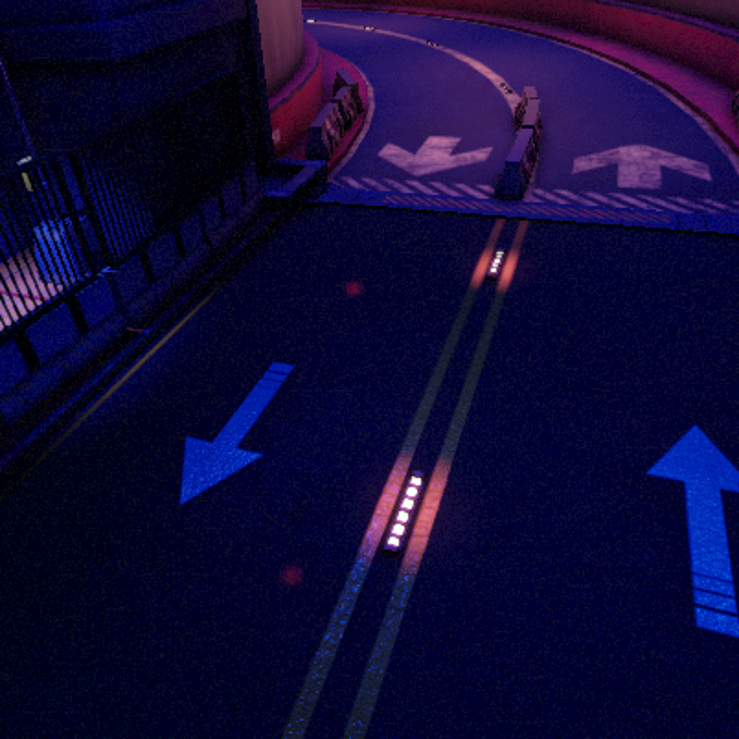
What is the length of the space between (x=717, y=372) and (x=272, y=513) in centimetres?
641

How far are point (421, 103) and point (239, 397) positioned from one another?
53.6ft

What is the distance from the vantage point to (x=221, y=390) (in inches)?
333

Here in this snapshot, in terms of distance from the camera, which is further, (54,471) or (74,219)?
(74,219)

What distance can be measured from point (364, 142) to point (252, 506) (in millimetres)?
13954

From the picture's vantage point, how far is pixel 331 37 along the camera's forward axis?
110 feet

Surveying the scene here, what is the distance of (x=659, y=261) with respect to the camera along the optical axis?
36.8 feet

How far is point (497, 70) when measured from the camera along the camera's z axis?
81.0ft

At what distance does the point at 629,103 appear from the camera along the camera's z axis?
19.8 metres

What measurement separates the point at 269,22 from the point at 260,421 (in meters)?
13.4

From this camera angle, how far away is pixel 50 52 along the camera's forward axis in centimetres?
944

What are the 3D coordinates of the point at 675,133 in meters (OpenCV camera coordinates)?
(8.23, -6.32, 17.21)

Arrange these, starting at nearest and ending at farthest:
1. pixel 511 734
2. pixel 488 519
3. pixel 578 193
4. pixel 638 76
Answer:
pixel 511 734, pixel 488 519, pixel 578 193, pixel 638 76

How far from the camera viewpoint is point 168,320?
388 inches

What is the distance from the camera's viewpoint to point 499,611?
5.58m

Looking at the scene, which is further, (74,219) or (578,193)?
(578,193)

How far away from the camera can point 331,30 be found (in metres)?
35.8

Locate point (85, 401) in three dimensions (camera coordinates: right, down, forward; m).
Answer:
(-4.13, 0.49, 8.21)

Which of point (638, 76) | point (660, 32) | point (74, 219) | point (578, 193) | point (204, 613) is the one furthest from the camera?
point (660, 32)

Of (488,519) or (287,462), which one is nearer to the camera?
(488,519)

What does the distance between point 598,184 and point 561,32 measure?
19880 millimetres

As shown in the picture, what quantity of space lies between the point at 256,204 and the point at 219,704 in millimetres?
10593

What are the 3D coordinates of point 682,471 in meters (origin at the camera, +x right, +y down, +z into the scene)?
(3.60, 1.22, 7.03)
